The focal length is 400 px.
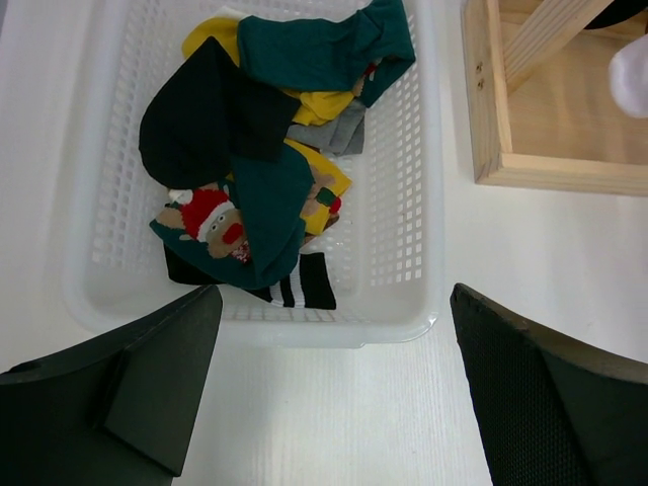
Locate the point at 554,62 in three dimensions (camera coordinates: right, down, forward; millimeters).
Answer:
(285, -229, 494)

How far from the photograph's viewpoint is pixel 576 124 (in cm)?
48.0

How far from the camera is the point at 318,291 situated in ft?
1.124

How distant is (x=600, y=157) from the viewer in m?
0.476

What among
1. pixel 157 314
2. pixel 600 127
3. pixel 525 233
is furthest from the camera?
pixel 600 127

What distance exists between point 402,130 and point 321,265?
0.475 ft

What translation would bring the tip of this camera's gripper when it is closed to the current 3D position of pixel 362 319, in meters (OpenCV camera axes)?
(0.025, 0.039, 0.155)

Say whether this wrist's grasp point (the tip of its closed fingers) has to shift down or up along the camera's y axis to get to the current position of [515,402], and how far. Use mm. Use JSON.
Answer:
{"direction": "down", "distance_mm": 20}

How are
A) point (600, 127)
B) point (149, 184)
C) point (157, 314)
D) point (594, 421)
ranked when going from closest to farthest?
point (594, 421) < point (157, 314) < point (149, 184) < point (600, 127)

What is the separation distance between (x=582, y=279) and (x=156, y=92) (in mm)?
481

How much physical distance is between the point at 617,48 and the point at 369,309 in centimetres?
50.2

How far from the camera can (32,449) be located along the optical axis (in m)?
0.062

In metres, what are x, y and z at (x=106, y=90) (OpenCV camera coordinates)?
(-0.164, -0.113, 0.288)

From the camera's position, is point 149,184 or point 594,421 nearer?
point 594,421

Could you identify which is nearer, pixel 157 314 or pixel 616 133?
pixel 157 314

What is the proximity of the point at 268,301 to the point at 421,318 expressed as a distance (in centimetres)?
12.1

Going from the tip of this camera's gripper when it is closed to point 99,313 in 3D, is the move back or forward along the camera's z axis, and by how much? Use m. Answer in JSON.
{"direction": "forward", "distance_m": 0.104}

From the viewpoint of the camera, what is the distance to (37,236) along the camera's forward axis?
0.353 m

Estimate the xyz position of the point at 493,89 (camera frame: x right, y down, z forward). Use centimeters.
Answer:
(17.3, -16.2, 41.4)

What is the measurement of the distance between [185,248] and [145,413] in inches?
10.17

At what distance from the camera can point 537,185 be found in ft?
1.449

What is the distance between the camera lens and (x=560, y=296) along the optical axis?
429 mm

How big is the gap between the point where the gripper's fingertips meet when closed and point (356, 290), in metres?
0.238

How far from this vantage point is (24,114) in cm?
37.4

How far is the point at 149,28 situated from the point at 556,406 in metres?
0.395

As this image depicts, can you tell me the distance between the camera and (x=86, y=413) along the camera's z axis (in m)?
0.072

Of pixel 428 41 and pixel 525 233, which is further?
pixel 525 233
